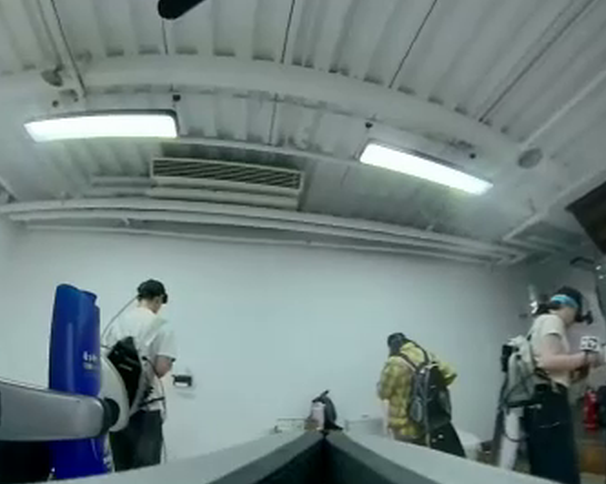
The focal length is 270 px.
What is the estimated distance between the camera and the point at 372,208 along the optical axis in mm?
2984

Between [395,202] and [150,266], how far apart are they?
8.542 feet

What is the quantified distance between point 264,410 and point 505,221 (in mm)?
3494

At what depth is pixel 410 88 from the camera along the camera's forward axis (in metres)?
1.735

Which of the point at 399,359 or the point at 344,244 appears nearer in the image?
the point at 399,359

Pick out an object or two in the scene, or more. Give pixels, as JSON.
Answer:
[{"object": "blue bottle", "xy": [75, 381]}]

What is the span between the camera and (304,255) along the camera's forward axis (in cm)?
291.0

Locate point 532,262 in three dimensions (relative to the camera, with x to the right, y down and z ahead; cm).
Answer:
(370.7, 20.3, 360.2)

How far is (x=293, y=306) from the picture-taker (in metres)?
2.642

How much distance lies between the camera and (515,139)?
1942 millimetres

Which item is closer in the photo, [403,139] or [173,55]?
[173,55]

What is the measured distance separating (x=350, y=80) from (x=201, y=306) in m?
2.220

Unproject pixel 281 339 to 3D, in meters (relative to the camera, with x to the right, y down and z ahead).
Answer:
(-0.217, 0.911, 2.472)

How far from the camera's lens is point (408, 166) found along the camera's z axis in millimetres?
1926

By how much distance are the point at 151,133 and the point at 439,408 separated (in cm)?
271.2

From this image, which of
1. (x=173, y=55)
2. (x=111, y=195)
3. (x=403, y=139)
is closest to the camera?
(x=173, y=55)

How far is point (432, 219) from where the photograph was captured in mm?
3074

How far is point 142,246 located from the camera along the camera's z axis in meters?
2.649
